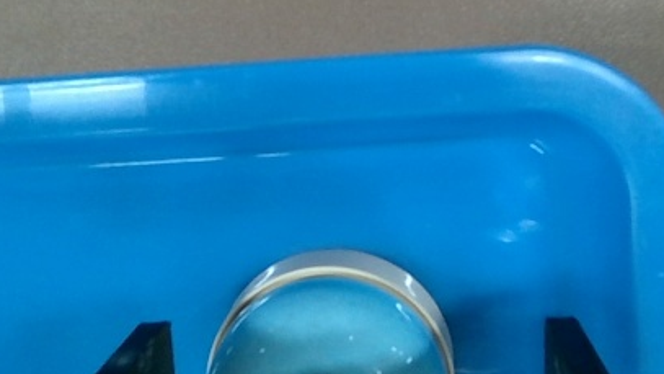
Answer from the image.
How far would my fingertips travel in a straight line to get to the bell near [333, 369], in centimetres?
2.6 centimetres.
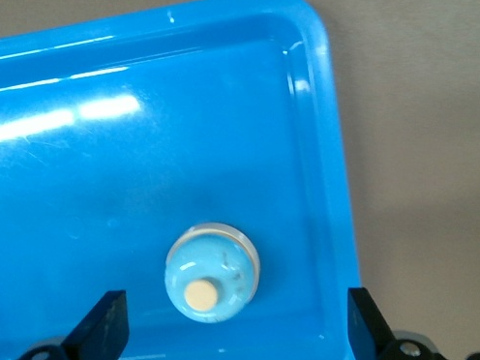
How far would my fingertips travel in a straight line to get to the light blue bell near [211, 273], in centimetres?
6.8 centimetres.
